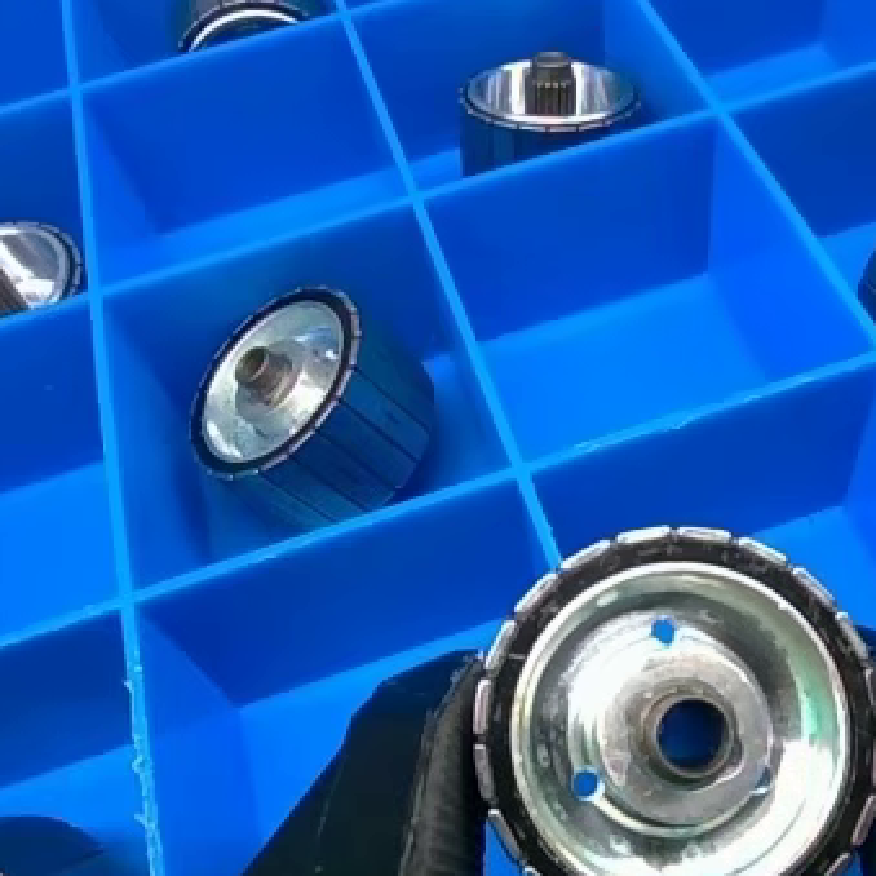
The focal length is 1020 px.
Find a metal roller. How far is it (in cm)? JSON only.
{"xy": [678, 737], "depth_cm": 9.7}
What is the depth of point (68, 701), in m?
0.137
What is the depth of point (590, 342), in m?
0.185
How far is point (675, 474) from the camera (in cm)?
14.0
